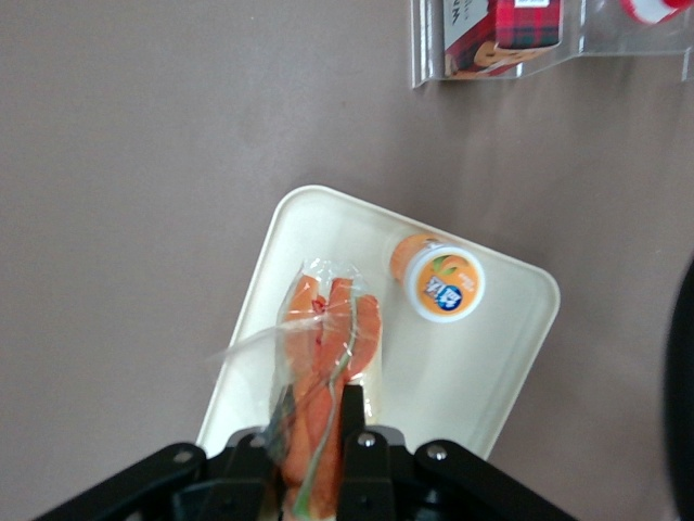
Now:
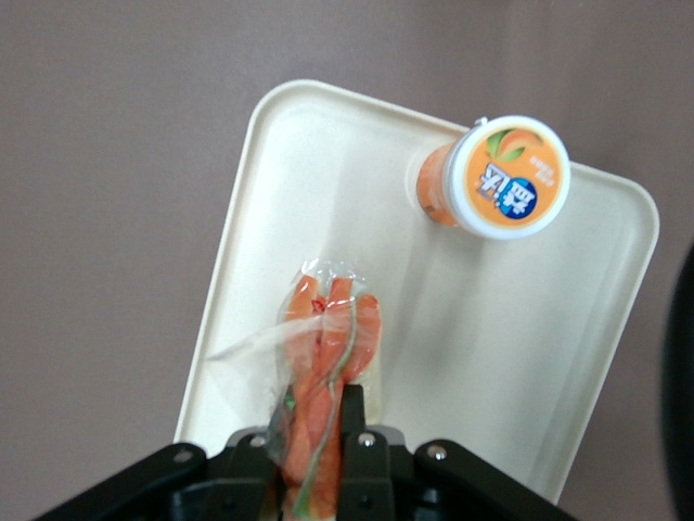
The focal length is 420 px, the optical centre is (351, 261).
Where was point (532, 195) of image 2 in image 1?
[459, 297]
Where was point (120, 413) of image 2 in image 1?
[162, 407]
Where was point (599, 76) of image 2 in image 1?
[527, 192]
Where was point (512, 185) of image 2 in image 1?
[446, 289]
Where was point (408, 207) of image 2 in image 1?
[383, 276]
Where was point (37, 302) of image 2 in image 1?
[107, 325]
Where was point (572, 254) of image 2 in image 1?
[498, 315]
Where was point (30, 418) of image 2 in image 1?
[96, 407]
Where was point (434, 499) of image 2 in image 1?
on the gripper
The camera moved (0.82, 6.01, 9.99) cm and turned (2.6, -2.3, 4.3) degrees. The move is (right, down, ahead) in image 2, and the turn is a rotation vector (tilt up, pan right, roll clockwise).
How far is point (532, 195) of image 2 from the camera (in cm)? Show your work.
Same point in image 1: (459, 297)
Lens distortion: small
Corrected for the turn = (459, 297) rotated by (-2.6, 2.3, -4.3) degrees = (481, 308)
Disparity in y = 308 - 195 = 113 px
Pixels from centre = 308 - 261 = 47 px
Depth = (focal length * move down - pixels from centre * move ahead) / disparity = (420 * 6.01 - 47 * 9.99) / 113 = (2524.2 - 469.53) / 113 = 2054.67 / 113 = 18.2 cm
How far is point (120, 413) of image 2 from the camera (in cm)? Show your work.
Same point in image 1: (162, 407)
Lens distortion: small
Corrected for the turn = (162, 407) rotated by (-2.6, 2.3, -4.3) degrees = (191, 439)
Disparity in x = 191 - 120 = 71 px
Pixels from centre = 191 - 351 = -160 px
Depth = (focal length * move right - pixels from centre * move ahead) / disparity = (420 * 0.82 - (-160) * 9.99) / 71 = (344.4 - (-1598.4)) / 71 = 1942.8 / 71 = 27.4 cm
